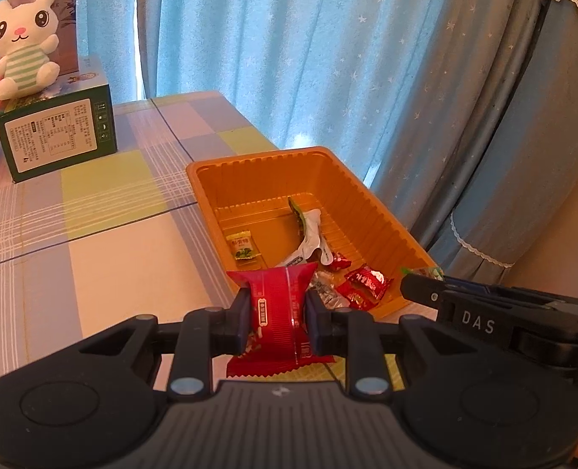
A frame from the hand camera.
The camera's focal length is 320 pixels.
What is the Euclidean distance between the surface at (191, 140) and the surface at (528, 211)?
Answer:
113.5 centimetres
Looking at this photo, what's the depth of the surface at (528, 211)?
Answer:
91.9 centimetres
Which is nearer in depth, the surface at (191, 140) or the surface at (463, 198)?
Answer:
The surface at (191, 140)
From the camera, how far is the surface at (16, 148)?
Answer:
34.6 centimetres
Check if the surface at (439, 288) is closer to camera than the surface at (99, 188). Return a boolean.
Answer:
True
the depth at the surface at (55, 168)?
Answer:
41.5 centimetres
